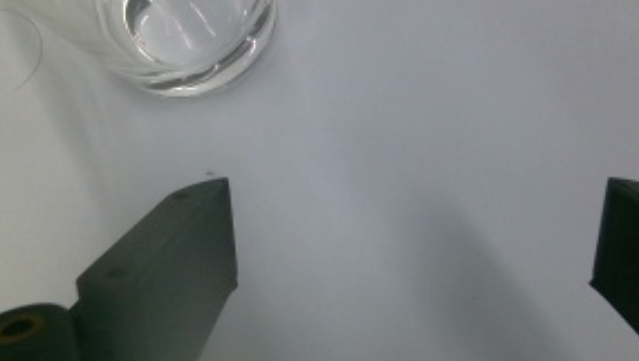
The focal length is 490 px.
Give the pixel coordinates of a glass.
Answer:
(182,7)

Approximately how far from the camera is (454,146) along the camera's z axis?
0.16 m

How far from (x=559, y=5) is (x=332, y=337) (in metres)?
0.14

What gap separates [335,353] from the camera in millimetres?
150

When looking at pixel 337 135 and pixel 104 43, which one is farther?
pixel 104 43

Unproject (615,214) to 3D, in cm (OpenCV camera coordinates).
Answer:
(5.6, 0.6, 8.6)

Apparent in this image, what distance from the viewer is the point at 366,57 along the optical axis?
0.17 meters

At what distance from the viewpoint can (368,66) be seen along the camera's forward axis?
0.17 m

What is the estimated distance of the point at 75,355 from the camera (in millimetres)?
62

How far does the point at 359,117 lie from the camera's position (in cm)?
16.7

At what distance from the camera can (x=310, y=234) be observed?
0.16 m

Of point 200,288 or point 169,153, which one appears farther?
point 169,153

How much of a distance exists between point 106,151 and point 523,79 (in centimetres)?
14.7

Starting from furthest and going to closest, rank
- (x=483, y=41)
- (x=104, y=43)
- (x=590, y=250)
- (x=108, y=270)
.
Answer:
(x=104, y=43)
(x=483, y=41)
(x=590, y=250)
(x=108, y=270)

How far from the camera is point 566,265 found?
0.14m

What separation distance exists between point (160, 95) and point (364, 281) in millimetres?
98

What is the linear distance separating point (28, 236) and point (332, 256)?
0.10 meters

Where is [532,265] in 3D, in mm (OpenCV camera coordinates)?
(67, 27, 146)
